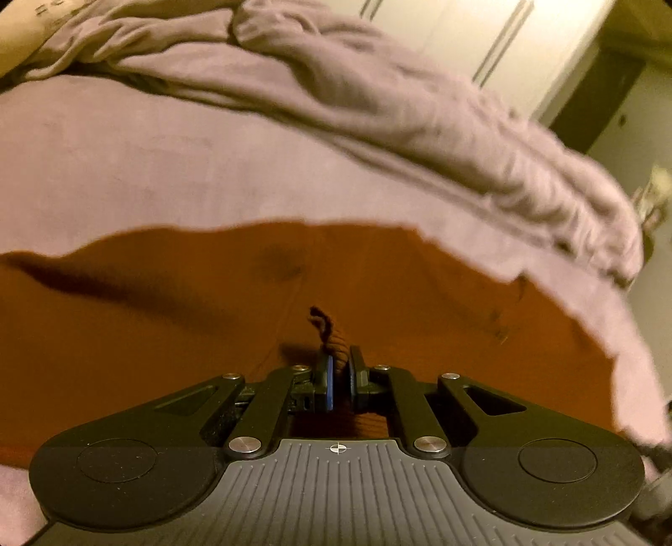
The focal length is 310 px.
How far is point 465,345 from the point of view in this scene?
0.769 feet

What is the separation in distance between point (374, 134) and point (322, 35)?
366mm

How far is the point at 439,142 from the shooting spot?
395 mm

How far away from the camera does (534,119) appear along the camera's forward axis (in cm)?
163.9

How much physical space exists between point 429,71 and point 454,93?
0.414ft

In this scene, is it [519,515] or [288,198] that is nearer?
[519,515]

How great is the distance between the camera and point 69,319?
0.12m

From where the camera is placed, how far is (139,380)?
0.12 m

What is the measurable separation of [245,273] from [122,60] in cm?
43.4

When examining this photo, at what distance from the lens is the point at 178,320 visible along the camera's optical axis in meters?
0.16

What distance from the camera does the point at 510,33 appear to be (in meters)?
1.28

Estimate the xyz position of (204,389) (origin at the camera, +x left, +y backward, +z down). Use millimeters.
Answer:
(40, -85, 34)

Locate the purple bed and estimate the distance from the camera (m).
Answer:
[126, 168], 0.226 m

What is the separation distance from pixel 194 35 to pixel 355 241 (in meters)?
0.43

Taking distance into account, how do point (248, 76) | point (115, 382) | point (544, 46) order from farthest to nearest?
1. point (544, 46)
2. point (248, 76)
3. point (115, 382)

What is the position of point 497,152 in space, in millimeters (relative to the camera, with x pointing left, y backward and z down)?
(-246, -411, -192)

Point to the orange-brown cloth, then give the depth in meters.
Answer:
(168, 336), 0.149 meters

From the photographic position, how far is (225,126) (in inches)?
12.90

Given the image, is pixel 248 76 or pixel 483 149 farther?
pixel 483 149
